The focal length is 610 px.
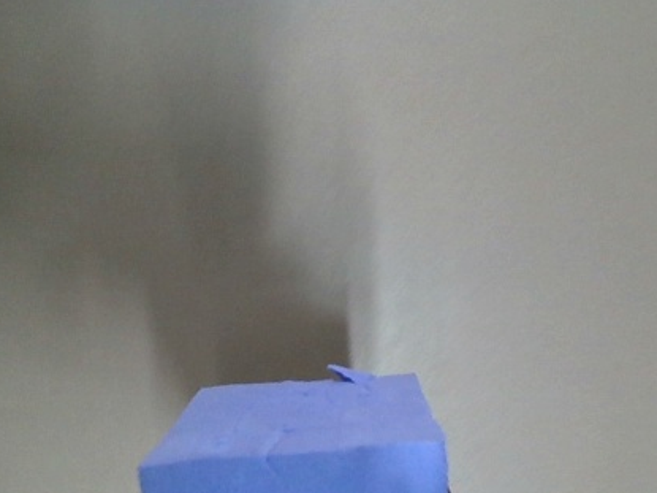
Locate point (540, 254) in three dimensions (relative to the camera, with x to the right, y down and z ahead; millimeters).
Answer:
(86, 3, 245)

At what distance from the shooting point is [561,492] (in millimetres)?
250

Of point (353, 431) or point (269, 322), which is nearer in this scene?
point (353, 431)

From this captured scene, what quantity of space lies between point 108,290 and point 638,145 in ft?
0.713

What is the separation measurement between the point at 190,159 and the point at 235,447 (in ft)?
0.448

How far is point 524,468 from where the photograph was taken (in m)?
0.248

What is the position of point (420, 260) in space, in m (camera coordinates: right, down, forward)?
(0.036, 0.006, 0.240)

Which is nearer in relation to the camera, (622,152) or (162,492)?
(162,492)

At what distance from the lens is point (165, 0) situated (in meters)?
0.227

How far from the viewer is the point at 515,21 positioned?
0.241 meters

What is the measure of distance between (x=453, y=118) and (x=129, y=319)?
14.5cm

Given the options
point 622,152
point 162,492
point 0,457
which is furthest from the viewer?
point 622,152

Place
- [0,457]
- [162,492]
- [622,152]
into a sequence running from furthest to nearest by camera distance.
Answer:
[622,152], [0,457], [162,492]

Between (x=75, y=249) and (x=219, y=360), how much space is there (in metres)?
0.066

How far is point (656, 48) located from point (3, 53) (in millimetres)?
249

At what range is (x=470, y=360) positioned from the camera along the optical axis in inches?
9.59

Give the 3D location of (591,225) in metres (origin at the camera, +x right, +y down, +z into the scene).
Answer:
(0.108, -0.008, 0.247)

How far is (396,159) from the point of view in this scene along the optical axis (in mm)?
238

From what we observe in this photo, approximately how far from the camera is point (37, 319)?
0.739ft

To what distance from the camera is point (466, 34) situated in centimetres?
23.9

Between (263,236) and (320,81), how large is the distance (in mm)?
62

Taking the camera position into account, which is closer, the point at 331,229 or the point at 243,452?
the point at 243,452

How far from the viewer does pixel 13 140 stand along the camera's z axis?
22.3 centimetres
